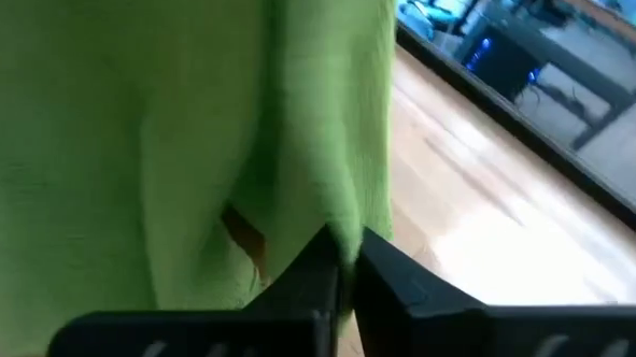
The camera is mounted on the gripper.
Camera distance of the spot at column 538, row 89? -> 273.7 cm
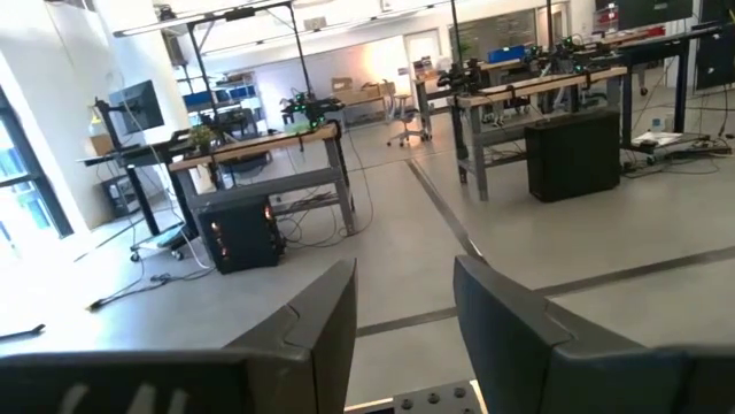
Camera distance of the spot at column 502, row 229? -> 257.4 cm
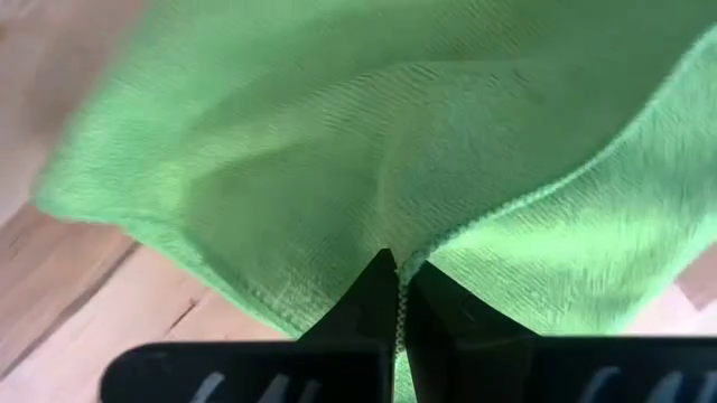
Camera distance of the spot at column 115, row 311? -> 15.5 cm
